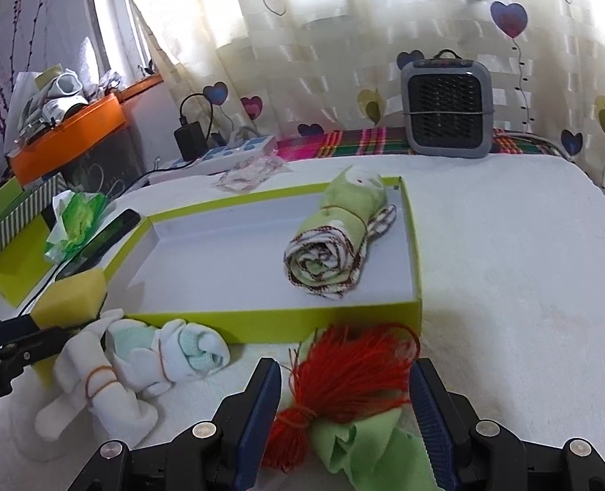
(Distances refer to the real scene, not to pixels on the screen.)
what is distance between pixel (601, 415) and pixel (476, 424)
The distance separating pixel (601, 415) and pixel (476, 424) is roughly 12.3cm.
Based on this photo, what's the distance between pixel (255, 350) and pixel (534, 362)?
Pixel (255, 350) and pixel (534, 362) sit about 17.4cm from each other.
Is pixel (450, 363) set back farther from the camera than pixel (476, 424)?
yep
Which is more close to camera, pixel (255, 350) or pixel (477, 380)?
In this photo, of pixel (255, 350) and pixel (477, 380), the one closer to the camera is pixel (477, 380).
